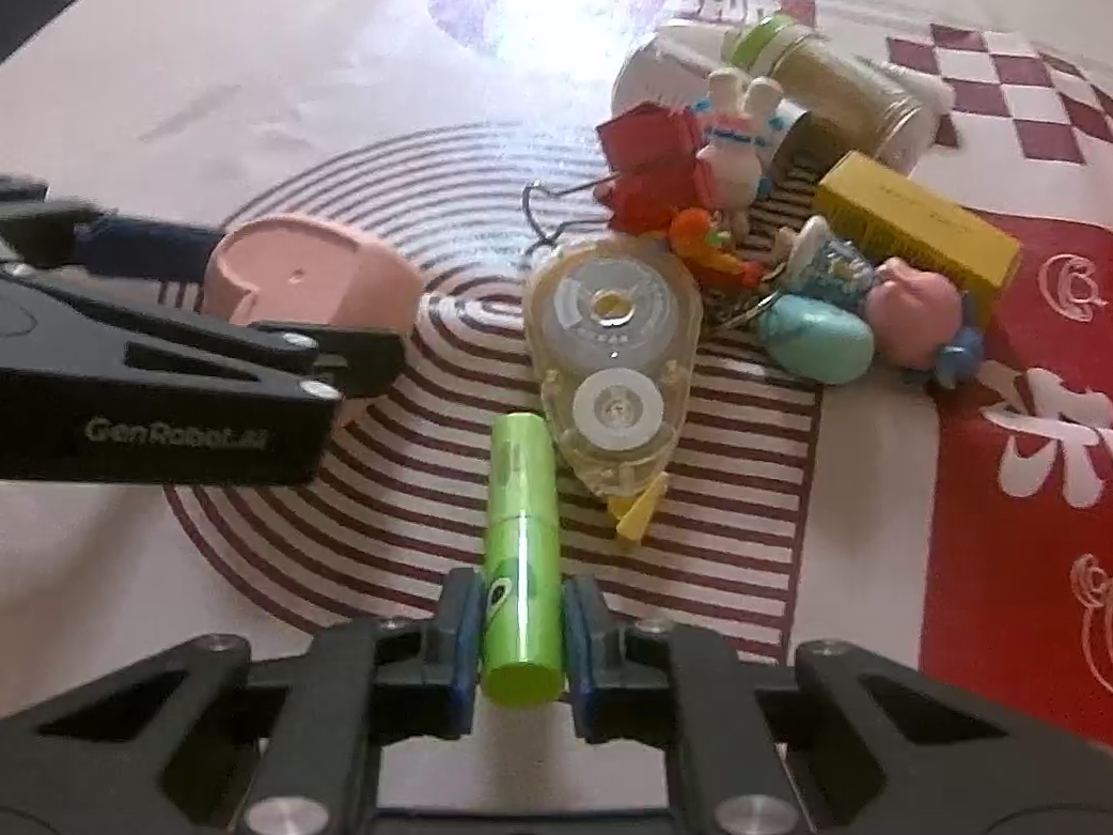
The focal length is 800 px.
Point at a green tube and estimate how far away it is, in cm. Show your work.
Location: (518, 530)
Edges: (483, 560), (560, 560)
Apparent size = 560 - 483 = 77 px
True size ~ 1.3 cm
Depth = focal length * true size / apparent size = 800 * 1.3 / 77 = 13.5 cm
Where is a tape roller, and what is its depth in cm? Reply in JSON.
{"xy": [612, 359], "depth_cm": 21.4}
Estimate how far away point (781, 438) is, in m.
0.22
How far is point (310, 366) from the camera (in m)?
0.17
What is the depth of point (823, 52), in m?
0.27
